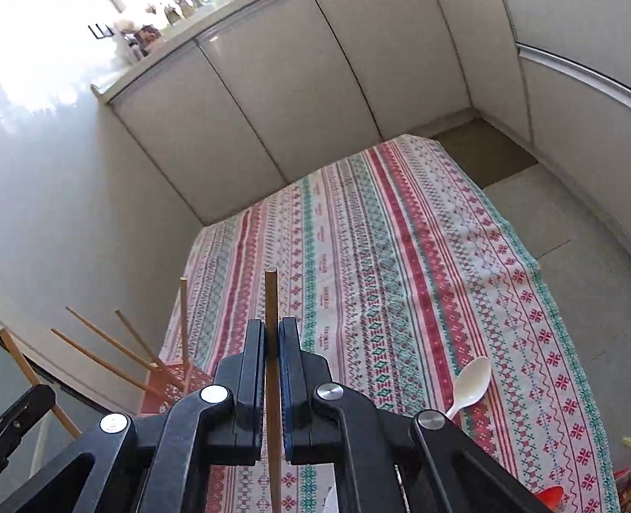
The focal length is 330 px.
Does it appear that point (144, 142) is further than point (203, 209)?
No

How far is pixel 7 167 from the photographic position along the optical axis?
47.9 centimetres

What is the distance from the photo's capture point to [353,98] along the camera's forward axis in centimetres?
103.2

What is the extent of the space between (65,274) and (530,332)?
86.9 cm

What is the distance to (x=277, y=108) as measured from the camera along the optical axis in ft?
3.38

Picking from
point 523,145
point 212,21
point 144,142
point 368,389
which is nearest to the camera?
point 368,389

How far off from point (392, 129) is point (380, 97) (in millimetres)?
136

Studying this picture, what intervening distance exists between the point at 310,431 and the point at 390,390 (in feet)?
0.97

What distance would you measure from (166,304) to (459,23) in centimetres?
131.0

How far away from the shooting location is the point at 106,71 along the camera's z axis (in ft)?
3.07

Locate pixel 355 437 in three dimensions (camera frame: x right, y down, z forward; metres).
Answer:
(0.010, 0.041, 0.067)

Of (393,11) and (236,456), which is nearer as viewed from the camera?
(236,456)

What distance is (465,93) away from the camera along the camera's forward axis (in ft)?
3.40

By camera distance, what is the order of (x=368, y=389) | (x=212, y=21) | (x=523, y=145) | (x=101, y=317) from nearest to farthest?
(x=368, y=389) → (x=101, y=317) → (x=212, y=21) → (x=523, y=145)

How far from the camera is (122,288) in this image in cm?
76.4

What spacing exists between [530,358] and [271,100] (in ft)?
3.39

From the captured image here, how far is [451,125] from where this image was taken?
1.13m

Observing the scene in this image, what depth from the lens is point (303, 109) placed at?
104.5 cm

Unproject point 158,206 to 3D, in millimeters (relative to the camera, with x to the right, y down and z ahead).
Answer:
(-553, -176, 1055)

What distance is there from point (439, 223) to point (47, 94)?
3.504 ft

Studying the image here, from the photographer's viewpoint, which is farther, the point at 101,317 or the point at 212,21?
the point at 212,21

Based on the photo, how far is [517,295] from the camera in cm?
33.6

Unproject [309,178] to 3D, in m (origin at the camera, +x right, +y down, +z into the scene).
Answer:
(-0.012, -0.174, 0.715)
